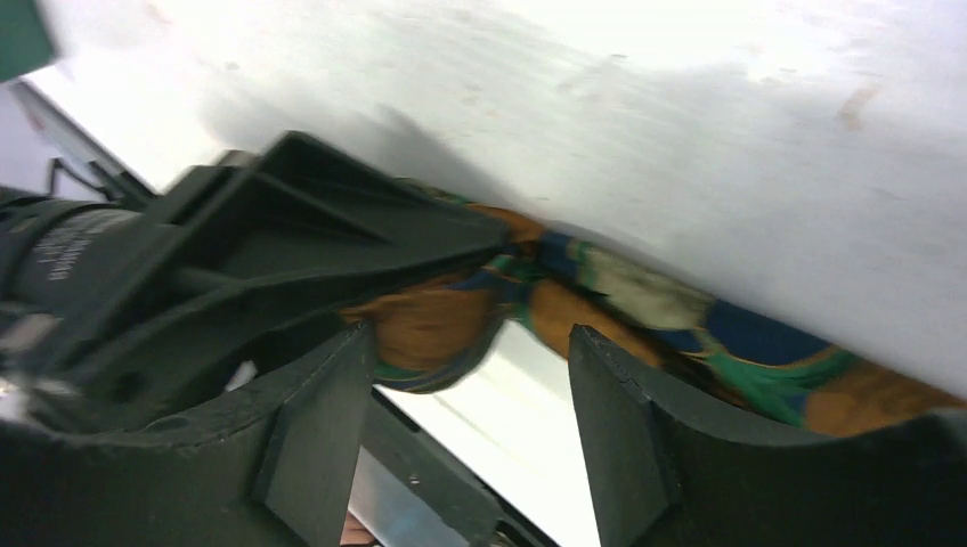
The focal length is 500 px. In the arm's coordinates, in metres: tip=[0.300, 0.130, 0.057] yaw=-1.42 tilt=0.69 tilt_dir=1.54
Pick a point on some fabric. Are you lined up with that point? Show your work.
Fabric: pixel (555, 284)
Spot straight below the gripper: (546, 261)
Error right in the image ≈ 0.005 m
Error up in the image ≈ -0.008 m
Image right, in the arm's axes = (cos(yaw), sin(yaw)) = (cos(-1.42), sin(-1.42)) = (0.150, -0.989)
Image up, in the arm's axes = (-sin(yaw), cos(yaw)) = (0.989, 0.150)
Move = error right * image right + error up * image up = 0.005 * (0.150, -0.989) + (-0.008) * (0.989, 0.150) = (-0.007, -0.006) m
New position = tip + move = (0.300, 0.130) + (-0.007, -0.006) = (0.293, 0.124) m
Distance to move = sqrt((-0.007)^2 + (-0.006)^2) = 0.009 m
Lined up (within 0.02 m)? 0.009 < 0.02, so yes
